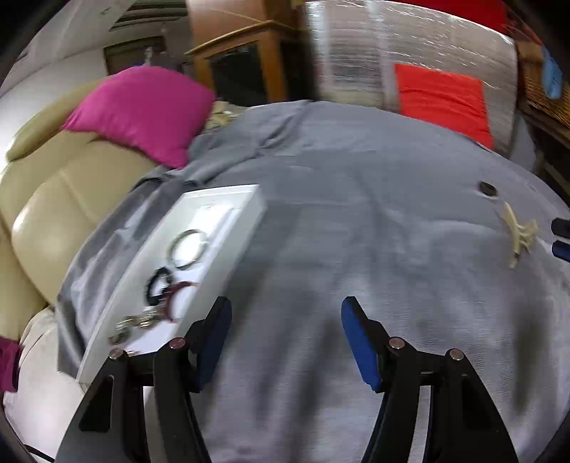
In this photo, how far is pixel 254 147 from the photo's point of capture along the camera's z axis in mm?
512

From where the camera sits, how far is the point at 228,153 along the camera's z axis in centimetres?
48.6

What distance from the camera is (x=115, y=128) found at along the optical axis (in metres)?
0.338

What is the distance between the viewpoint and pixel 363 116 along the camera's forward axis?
1.614ft

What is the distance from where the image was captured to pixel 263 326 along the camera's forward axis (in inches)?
7.49

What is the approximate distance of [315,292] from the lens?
20.5 cm

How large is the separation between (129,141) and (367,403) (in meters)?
0.616

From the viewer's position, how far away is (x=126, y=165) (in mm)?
413

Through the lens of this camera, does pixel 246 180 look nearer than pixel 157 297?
No

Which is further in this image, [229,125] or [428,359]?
[229,125]

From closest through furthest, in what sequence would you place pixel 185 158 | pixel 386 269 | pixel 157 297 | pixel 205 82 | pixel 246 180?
pixel 386 269
pixel 157 297
pixel 246 180
pixel 185 158
pixel 205 82

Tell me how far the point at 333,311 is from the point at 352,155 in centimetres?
38.3

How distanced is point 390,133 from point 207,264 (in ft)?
1.730

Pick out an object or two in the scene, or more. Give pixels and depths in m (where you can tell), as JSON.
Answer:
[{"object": "white tray", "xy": [228, 228]}, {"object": "grey blanket", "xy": [356, 199], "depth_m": 0.300}, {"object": "metal bangle", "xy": [188, 249]}, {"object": "black hair tie", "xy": [158, 285]}, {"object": "dark red clip", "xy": [169, 300], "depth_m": 0.227}]

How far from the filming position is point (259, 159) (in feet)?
1.567

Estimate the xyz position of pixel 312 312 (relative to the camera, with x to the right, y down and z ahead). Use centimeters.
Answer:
(2.5, 6.1, 19.0)

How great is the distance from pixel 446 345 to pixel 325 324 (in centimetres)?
11.8

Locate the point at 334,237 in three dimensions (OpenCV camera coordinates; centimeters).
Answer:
(5.8, -0.9, 25.5)
